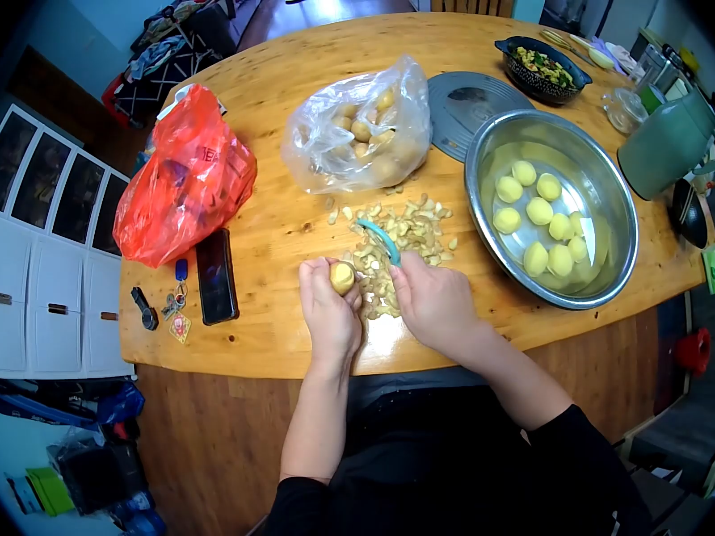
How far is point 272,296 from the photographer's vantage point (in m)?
0.434

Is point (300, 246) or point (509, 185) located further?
point (300, 246)

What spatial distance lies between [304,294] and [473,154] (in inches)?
10.99

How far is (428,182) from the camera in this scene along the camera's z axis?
42.9cm

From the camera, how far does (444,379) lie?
18.56 inches

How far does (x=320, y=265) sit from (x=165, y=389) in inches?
61.46

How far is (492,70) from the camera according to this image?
18.04 inches

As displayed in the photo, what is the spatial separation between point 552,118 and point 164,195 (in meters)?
0.658

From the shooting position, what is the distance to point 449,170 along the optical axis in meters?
0.427

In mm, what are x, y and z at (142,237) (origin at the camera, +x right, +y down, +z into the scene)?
(-363, -56, 359)

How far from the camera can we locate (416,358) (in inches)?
14.78

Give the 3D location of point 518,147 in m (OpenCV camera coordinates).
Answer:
(0.282, -0.215, 0.393)

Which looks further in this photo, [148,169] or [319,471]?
[148,169]

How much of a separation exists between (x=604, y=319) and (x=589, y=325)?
0.143 feet

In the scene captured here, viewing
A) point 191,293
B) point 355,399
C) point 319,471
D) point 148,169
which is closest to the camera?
point 319,471

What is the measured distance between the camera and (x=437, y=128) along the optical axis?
44.1 centimetres

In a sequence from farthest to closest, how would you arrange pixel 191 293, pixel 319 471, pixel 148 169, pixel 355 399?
pixel 355 399 > pixel 191 293 > pixel 148 169 > pixel 319 471

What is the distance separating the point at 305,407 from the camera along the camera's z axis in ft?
1.067

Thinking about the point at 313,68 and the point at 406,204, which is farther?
the point at 313,68

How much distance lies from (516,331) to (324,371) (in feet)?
0.934

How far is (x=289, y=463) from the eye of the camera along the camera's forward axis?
1.070ft

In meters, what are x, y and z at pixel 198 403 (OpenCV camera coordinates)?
(-0.868, 0.731, 1.183)

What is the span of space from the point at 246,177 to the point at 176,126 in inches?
6.91
